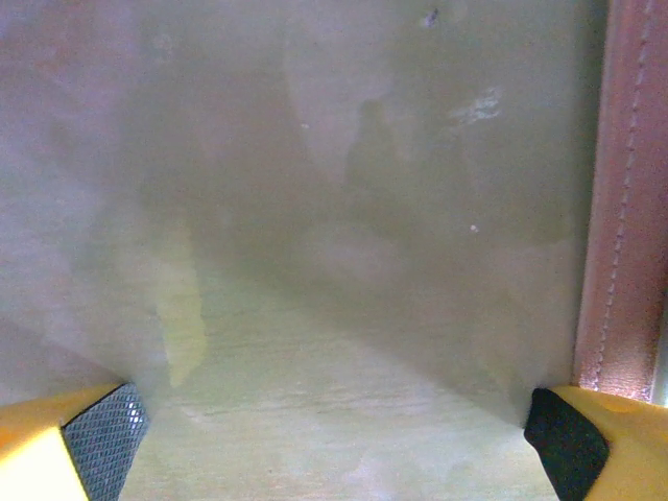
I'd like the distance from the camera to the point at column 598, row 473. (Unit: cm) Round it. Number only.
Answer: 7
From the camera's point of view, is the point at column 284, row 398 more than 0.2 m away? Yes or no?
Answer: no
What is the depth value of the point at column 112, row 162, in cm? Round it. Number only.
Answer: 7
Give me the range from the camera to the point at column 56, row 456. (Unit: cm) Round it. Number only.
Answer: 7
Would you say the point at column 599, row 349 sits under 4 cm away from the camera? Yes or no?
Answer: no
